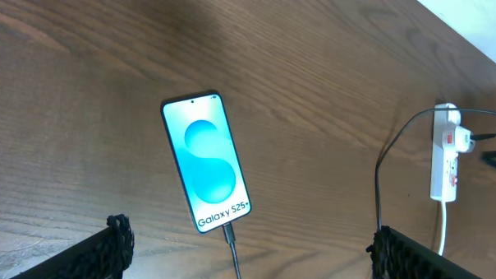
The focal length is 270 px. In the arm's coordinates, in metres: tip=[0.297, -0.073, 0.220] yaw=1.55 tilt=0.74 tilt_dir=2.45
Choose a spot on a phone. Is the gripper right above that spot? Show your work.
Phone: pixel (193, 112)
Going straight down, the gripper lands at: (149, 196)
Offset right in the image ≈ 0.043 m
Offset up in the image ≈ 0.097 m
Image right, in the arm's axes = (cos(yaw), sin(yaw)) = (cos(1.55), sin(1.55)) = (0.021, 1.000)
Image up, in the arm's axes = (-sin(yaw), cos(yaw)) = (-1.000, 0.021)
Move = offset right · image right + offset up · image up = 0.043 · (0.021, 1.000) + 0.097 · (-1.000, 0.021) = (-0.096, 0.045) m
Target = tip + move = (0.297, -0.073) + (-0.096, 0.045) = (0.201, -0.028) m
Length of the move = √((-0.096)² + 0.045²) = 0.106 m
Lined up (within 0.02 m)? 0.106 ≥ 0.02, so no
